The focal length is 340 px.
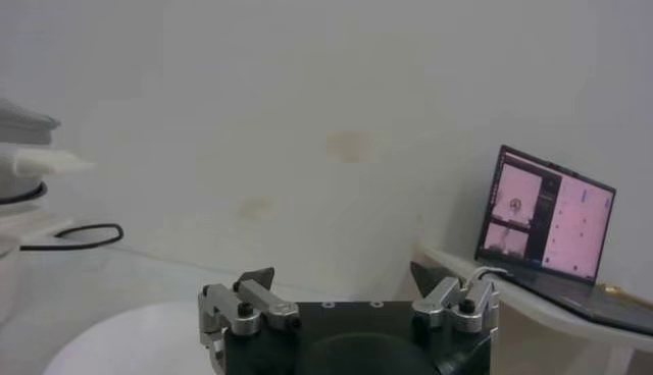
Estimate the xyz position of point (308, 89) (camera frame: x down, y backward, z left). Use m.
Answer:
(-0.218, -0.700, 0.042)

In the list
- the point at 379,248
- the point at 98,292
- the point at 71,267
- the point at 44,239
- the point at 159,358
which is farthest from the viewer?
the point at 379,248

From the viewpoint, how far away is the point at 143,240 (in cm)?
65.8

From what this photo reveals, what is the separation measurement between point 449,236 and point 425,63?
1.333ft

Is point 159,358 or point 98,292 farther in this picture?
point 98,292

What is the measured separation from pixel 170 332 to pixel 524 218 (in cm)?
73.6

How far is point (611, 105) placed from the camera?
0.867 metres

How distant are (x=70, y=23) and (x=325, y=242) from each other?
25.03 inches

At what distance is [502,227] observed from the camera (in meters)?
0.739

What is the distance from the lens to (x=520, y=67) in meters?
0.800

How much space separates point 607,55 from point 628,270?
58.9cm

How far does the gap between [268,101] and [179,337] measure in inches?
18.23

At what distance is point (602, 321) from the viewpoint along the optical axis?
485 millimetres

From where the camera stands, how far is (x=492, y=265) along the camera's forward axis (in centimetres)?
70.1

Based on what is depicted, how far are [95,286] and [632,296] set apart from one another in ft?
4.023

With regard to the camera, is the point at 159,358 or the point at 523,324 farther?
the point at 523,324

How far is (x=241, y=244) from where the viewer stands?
703 millimetres

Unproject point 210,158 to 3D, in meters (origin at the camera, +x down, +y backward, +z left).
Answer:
(-0.071, -0.673, 0.237)

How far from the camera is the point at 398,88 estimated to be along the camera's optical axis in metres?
0.742

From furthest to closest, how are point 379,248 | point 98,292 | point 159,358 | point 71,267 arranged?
point 379,248 → point 71,267 → point 98,292 → point 159,358

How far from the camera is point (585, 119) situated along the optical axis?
85.5 cm

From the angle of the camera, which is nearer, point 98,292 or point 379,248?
point 98,292

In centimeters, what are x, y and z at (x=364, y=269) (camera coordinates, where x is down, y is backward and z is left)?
(17.4, -77.1, -8.2)
